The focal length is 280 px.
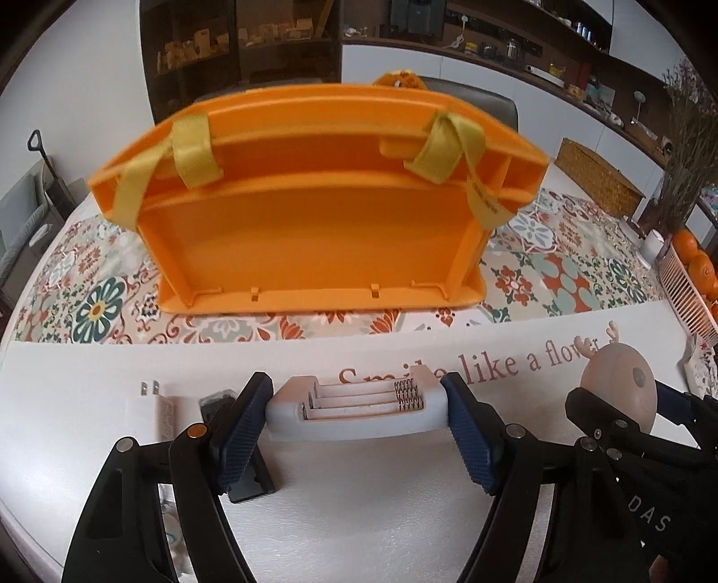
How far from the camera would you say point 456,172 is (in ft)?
0.408

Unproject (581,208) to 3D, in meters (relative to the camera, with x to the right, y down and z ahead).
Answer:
(0.468, -0.201, 0.403)

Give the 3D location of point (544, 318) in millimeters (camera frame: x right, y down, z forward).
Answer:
(187, 13, 228)

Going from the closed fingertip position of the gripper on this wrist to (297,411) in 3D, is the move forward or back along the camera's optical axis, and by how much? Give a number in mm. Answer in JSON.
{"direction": "back", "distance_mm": 28}

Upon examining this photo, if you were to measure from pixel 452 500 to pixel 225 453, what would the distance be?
0.485 feet

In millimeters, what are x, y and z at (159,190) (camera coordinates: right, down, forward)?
(-111, -65, 117)

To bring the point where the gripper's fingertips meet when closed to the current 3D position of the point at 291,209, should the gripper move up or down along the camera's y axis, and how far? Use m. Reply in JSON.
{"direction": "up", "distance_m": 0.090}

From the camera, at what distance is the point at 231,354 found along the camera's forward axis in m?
0.195

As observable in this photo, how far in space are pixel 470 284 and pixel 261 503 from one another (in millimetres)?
228

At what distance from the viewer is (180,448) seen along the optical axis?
0.205 feet

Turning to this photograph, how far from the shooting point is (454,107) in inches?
8.12

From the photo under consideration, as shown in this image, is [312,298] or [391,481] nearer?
[391,481]

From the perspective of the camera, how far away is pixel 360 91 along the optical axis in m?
0.219

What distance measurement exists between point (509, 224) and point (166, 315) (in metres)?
0.414

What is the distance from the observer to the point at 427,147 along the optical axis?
0.350 feet

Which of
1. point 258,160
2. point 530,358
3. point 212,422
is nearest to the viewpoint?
point 212,422

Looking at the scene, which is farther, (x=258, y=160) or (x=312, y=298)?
(x=312, y=298)

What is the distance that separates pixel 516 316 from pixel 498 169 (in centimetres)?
15.4

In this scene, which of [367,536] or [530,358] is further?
[530,358]

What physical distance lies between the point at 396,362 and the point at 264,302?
110 mm

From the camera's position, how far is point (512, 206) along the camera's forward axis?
0.466 feet

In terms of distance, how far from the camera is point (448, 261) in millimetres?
196

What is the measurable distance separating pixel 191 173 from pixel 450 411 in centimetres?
15.8

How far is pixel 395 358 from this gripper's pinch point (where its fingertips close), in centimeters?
7.6

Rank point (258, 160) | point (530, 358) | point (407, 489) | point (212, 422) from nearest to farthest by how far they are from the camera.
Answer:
point (212, 422)
point (258, 160)
point (407, 489)
point (530, 358)

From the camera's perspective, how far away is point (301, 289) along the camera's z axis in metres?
0.213

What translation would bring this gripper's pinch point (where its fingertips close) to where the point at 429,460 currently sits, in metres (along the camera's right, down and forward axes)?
(0.048, 0.067, 0.024)
